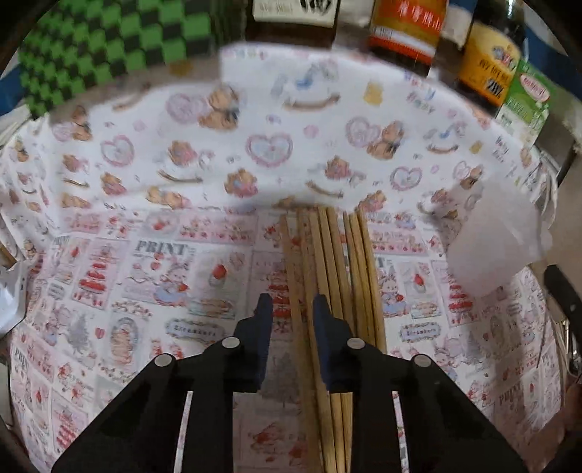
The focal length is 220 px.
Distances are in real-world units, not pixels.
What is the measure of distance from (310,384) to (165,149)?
0.20m

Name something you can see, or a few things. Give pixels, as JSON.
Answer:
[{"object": "cup", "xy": [494, 247]}]

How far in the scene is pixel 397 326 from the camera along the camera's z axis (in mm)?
153

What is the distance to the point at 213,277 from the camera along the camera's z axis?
0.543 feet

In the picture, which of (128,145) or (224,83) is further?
(128,145)

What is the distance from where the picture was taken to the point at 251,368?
70 mm

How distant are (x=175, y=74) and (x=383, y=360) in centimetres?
19.1

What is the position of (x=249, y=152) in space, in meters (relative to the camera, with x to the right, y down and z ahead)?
(-0.031, -0.071, 0.164)

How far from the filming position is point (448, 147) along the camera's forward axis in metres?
0.16

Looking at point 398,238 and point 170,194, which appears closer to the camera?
point 170,194

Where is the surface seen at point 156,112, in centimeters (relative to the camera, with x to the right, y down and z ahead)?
(-9.6, -9.4, 12.0)

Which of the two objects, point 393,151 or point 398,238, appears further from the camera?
point 398,238

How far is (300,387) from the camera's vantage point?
12.3 centimetres

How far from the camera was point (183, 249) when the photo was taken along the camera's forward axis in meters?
0.18

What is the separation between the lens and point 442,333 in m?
0.15

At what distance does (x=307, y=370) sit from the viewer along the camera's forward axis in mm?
130

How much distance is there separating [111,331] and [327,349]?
0.16m

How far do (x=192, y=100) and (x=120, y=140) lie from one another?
0.240ft
